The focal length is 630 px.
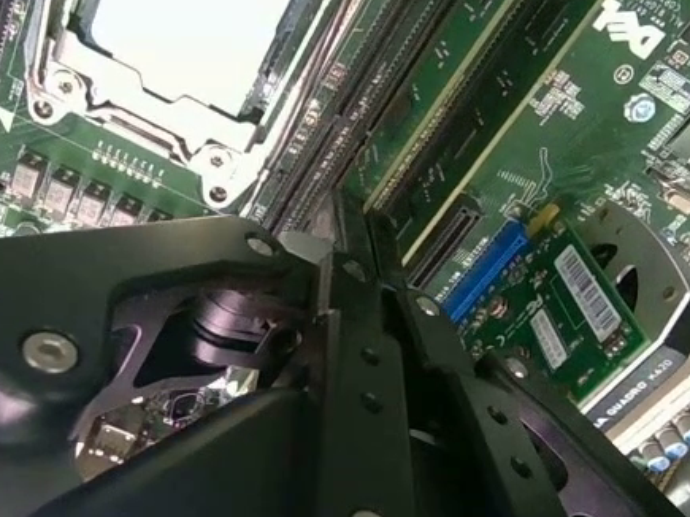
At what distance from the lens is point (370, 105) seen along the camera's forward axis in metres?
0.18

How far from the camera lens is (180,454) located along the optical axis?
7.0 centimetres

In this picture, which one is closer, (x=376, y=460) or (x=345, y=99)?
(x=376, y=460)

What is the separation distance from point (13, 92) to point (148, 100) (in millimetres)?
41

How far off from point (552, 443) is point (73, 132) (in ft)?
0.50

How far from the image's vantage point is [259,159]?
186mm

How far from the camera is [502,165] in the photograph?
0.19 metres

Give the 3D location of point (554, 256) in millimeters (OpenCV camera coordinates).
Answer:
(57, -1, 177)

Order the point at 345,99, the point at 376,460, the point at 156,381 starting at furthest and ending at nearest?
the point at 345,99, the point at 156,381, the point at 376,460

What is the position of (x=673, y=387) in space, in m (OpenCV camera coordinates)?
(0.111, 0.044, 0.219)

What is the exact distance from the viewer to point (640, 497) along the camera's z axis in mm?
101

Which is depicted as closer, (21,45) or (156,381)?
(156,381)

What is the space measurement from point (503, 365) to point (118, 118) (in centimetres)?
12.4

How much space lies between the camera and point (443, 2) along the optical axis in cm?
16.3

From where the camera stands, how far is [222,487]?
0.226 feet

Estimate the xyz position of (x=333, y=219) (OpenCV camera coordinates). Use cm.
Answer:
(-0.3, -0.9, 15.3)

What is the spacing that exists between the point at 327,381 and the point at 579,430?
0.05 meters

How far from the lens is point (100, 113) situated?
17.5cm

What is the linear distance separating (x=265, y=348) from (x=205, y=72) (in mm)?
87

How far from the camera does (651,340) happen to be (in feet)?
0.45

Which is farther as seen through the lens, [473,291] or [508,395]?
[473,291]

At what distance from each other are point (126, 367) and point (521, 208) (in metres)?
0.14

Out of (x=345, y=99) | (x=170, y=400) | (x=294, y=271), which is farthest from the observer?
(x=170, y=400)
